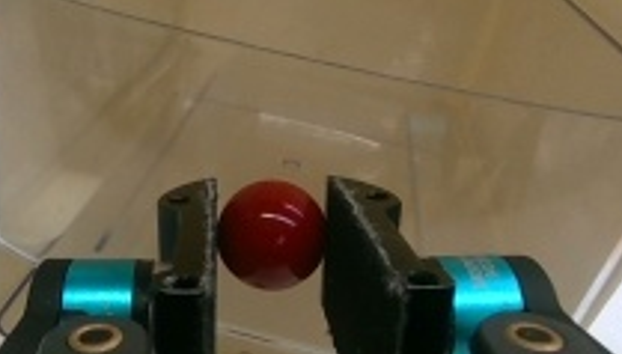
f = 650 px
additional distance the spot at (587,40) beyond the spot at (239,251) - 68 mm.
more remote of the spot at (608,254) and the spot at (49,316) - The spot at (608,254).
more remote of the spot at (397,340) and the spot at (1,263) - The spot at (1,263).
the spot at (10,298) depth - 142 mm.
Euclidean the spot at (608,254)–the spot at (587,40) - 64 mm.
